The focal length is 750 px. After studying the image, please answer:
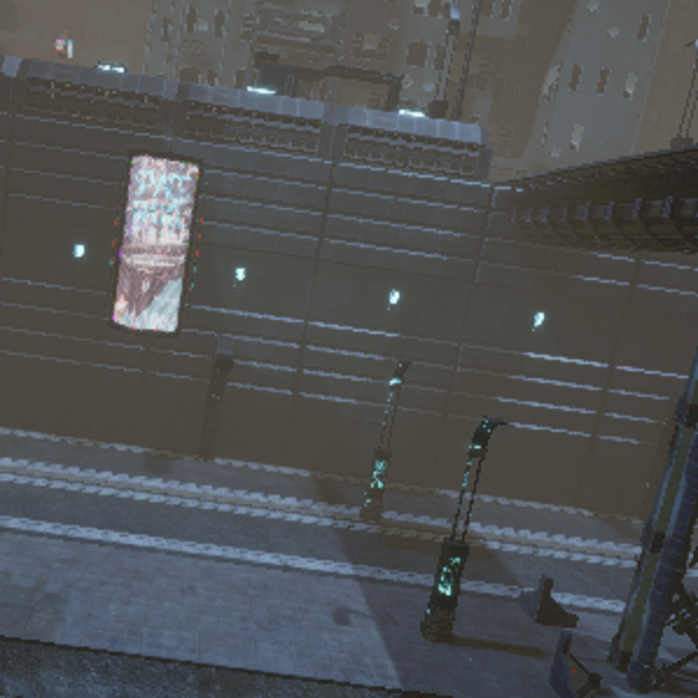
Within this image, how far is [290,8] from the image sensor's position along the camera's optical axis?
40.8 meters

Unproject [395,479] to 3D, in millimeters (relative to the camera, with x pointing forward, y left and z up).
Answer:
(30965, -1640, -5336)

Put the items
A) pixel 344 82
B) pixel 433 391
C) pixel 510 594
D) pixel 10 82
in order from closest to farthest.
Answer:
pixel 510 594 → pixel 10 82 → pixel 433 391 → pixel 344 82

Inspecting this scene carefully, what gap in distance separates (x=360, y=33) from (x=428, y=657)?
112 ft

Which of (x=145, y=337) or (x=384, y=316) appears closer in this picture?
(x=145, y=337)

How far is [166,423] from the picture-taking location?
1137 inches

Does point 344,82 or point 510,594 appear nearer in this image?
point 510,594

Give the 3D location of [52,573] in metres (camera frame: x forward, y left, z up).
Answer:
(17.17, 7.31, -5.54)

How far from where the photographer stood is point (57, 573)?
1723cm

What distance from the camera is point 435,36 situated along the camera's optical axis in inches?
1673

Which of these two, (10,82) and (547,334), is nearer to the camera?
(10,82)

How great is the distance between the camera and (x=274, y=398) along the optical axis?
29.3 meters

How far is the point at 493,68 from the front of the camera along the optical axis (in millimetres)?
44853

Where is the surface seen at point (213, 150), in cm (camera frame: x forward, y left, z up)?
(2746, 515, 730)

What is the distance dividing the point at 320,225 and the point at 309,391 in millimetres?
6383

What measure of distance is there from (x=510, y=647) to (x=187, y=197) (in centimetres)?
1840

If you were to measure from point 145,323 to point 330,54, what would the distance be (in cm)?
1957

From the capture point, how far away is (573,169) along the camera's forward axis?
2374 cm

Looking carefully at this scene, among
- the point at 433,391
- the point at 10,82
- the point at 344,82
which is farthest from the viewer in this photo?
the point at 344,82

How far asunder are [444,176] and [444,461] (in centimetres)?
1111

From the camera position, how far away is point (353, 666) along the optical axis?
1634 centimetres

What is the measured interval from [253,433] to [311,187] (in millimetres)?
9722

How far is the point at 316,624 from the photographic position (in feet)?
58.4
